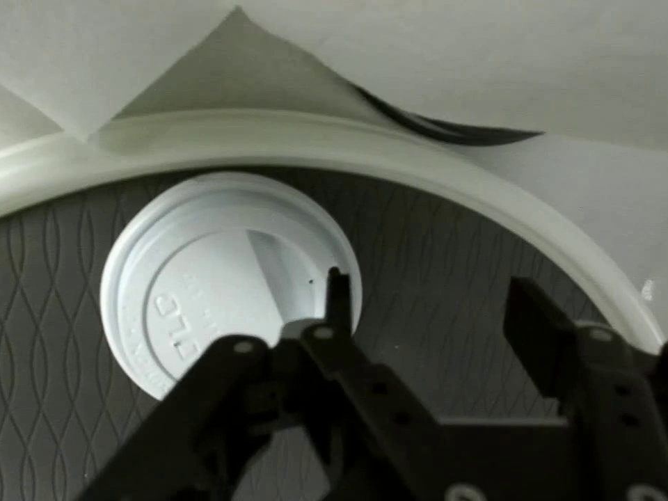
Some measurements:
**Camera distance of the spot at pixel [350, 208] (cm)? Return JSON.**
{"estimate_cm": 19.0}

**Along the camera's viewing axis, how much farther is the spot at pixel [178, 263] than the spot at pixel [124, 479] (cm)? Return JSON.**
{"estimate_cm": 8.4}

**Could you estimate how much farther the spot at pixel [431, 262] is from the camera than the spot at pixel [28, 37] (cm)? Return JSON.**
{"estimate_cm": 4.4}

**Out of the spot at pixel [195, 122] and the spot at pixel [576, 376], which is closer in? Return JSON.**
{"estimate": "spot at pixel [576, 376]"}

**I need the actual distance from the spot at pixel [576, 376] to the spot at pixel [350, 208], not the on-screen one. (Unit: cm) Return JSON.**
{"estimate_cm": 10.4}

**How distant is the spot at pixel [124, 479] from the spot at pixel [28, 37] (cm)? Return JSON.**
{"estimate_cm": 14.4}

